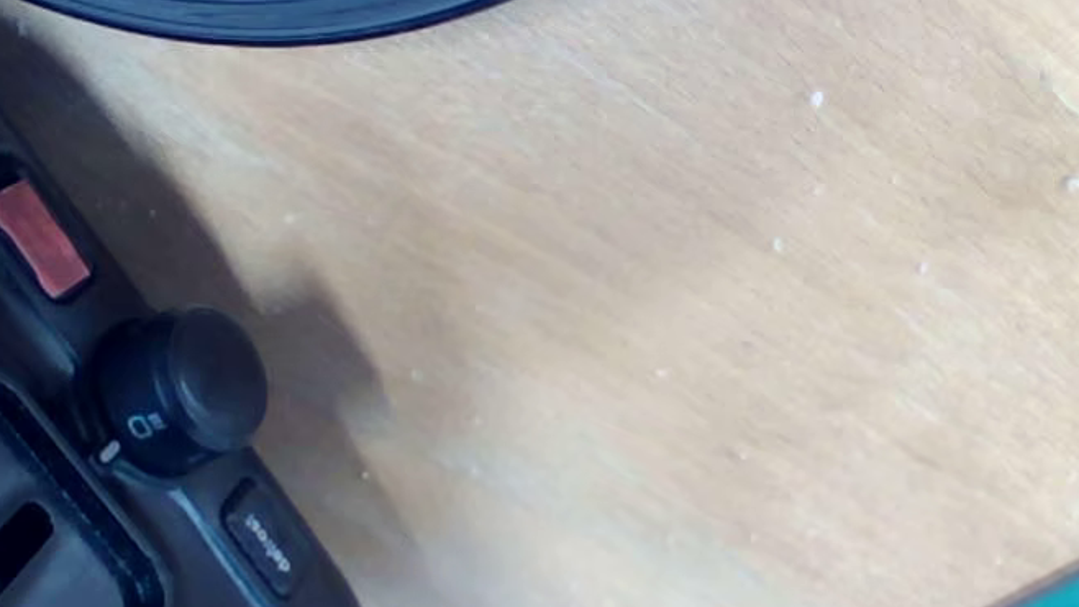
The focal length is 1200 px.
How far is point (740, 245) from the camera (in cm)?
27.8
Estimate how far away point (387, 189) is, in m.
0.302
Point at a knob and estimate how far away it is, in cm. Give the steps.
Position in the image: (181, 366)
Opposite edges: (107, 420), (257, 355)
Span in the image = sqrt((257 - 107)^2 + (420 - 355)^2) = 163 px
Real span: about 3.6 cm
Distance from the camera = focal length * real span / span in the image = 1200 * 3.6 / 163 = 26.5 cm
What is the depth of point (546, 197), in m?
0.288
